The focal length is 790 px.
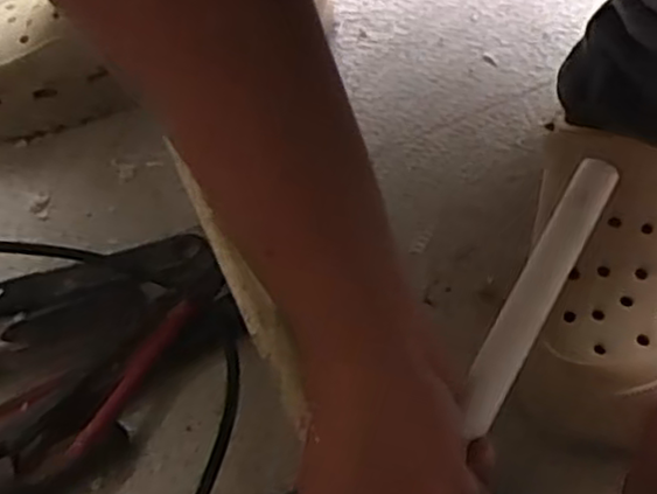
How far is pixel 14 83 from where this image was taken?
0.585 metres

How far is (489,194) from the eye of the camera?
51.6 centimetres

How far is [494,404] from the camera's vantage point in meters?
0.348

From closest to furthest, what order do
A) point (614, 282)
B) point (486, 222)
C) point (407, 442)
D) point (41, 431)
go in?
point (407, 442) → point (614, 282) → point (41, 431) → point (486, 222)

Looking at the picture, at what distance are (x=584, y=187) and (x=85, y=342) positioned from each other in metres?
0.295

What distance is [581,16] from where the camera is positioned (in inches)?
23.47

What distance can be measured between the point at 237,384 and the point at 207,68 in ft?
0.649

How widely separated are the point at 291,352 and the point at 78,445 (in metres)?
0.118

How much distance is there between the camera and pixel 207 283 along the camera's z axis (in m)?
0.481

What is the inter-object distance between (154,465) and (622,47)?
0.331 m

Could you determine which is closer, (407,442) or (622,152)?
(407,442)

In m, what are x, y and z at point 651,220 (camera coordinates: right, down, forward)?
(0.173, -0.015, 0.404)

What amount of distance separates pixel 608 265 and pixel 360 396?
0.172 m

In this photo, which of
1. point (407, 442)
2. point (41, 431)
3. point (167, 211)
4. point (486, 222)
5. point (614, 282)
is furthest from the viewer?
point (167, 211)

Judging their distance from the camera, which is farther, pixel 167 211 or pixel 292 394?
pixel 167 211

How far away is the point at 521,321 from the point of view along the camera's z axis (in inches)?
14.13

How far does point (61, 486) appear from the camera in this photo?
43.9 centimetres

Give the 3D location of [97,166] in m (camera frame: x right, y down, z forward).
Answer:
(-0.155, -0.053, 0.585)

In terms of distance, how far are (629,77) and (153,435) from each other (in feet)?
1.044

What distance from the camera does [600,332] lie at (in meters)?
0.385

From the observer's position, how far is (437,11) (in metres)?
0.631

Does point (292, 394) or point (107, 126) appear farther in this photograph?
point (107, 126)

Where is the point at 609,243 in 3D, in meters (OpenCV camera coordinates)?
(0.149, -0.002, 0.403)
